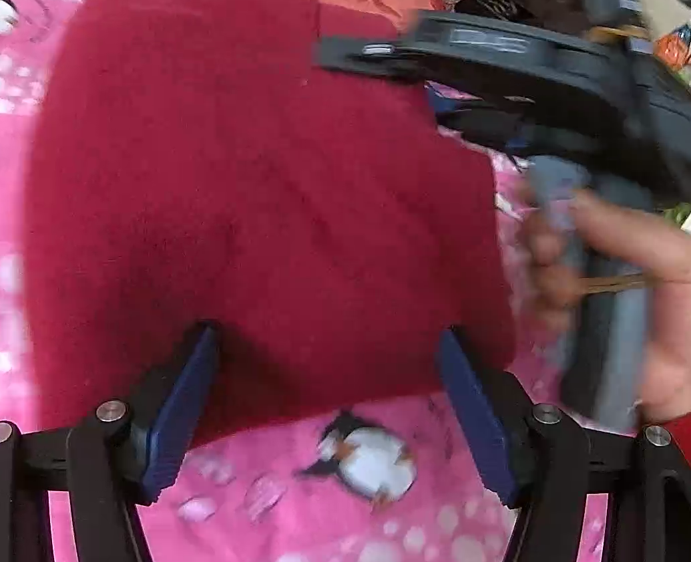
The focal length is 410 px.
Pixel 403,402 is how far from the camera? The camera is 18 centimeters from pixel 403,402.
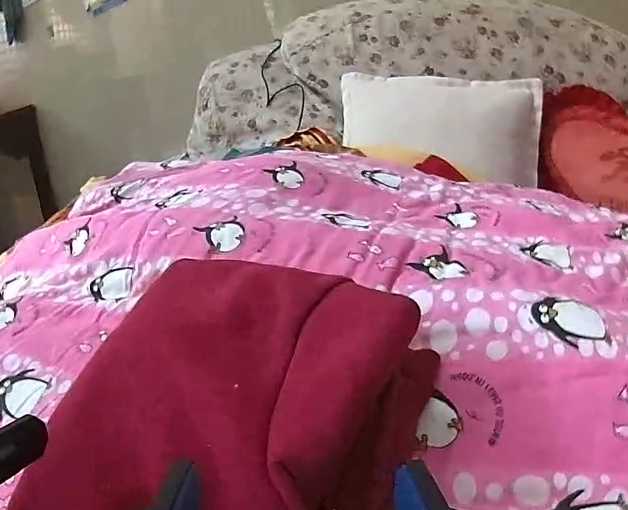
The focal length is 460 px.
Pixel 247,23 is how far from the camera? The camera is 125 centimeters from pixel 247,23.
